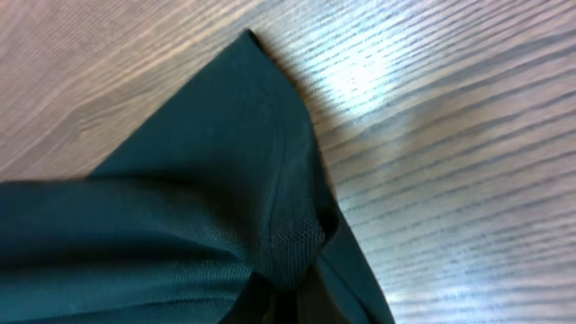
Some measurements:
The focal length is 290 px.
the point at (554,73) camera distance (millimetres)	142
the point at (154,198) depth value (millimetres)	222
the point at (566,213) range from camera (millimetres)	153
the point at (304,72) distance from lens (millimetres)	182
